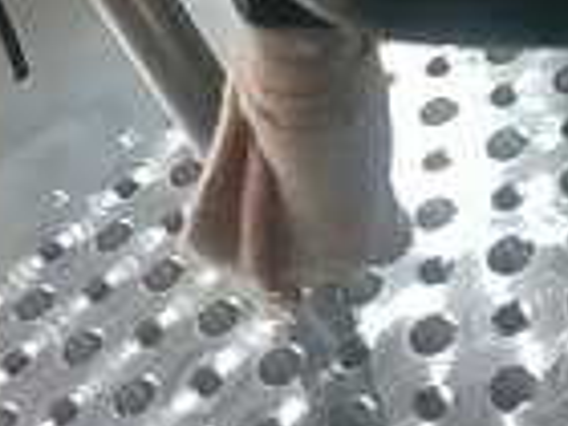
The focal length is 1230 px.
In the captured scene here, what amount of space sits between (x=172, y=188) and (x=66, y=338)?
0.038 meters

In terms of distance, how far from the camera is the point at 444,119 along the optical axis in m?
0.243

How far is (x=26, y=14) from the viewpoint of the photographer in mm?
1786

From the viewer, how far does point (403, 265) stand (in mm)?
221

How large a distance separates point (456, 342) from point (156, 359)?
0.059 m

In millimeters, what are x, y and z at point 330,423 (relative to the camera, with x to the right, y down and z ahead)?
(8, 34, 204)

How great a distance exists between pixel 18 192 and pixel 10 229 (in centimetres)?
1.1

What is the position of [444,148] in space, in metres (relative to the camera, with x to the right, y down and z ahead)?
(0.031, -0.013, 0.237)

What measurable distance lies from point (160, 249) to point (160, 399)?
3.8 cm

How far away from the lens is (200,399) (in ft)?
0.723

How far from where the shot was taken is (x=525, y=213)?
21.6cm

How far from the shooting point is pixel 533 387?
191mm

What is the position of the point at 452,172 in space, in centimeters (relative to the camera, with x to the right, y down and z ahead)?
(3.2, -0.8, 23.1)

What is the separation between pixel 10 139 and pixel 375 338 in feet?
0.413

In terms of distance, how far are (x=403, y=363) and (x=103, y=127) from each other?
11.3cm

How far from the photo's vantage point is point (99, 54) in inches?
12.29

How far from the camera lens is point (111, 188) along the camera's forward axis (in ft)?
0.896

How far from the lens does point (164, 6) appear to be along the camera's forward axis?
19.6cm
